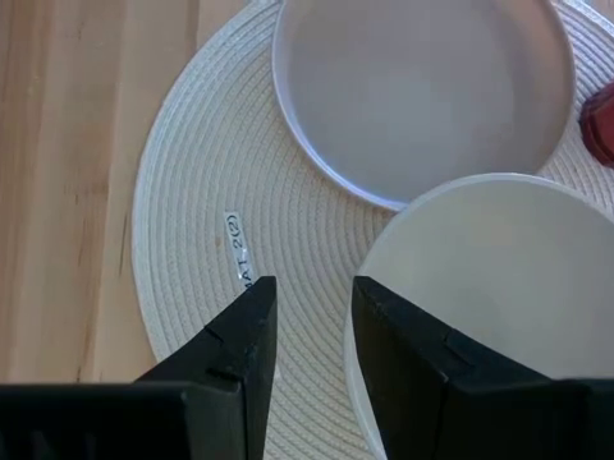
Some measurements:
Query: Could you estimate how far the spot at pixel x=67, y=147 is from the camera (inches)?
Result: 9.4 in.
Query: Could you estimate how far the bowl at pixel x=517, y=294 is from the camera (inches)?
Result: 9.9 in.
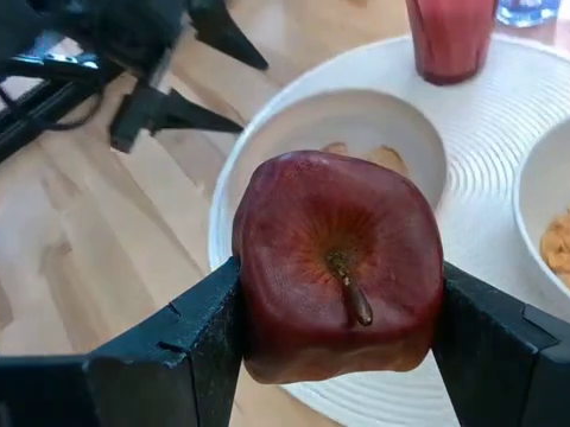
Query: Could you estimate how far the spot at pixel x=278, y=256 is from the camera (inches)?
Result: 3.5 in.
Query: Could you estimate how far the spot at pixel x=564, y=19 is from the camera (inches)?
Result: 13.9 in.
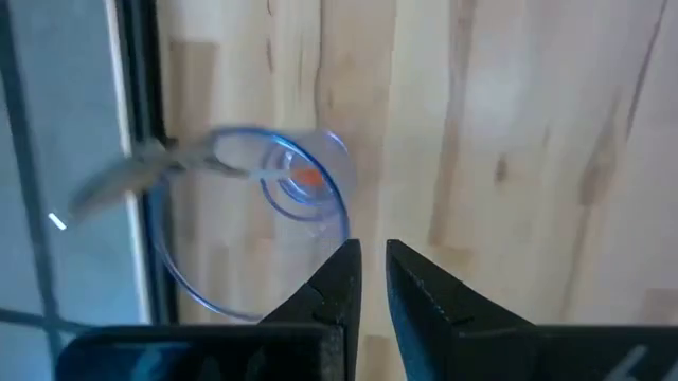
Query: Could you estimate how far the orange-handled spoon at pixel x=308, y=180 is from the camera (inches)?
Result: 11.2 in.
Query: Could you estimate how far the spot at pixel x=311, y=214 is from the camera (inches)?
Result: 11.5 in.
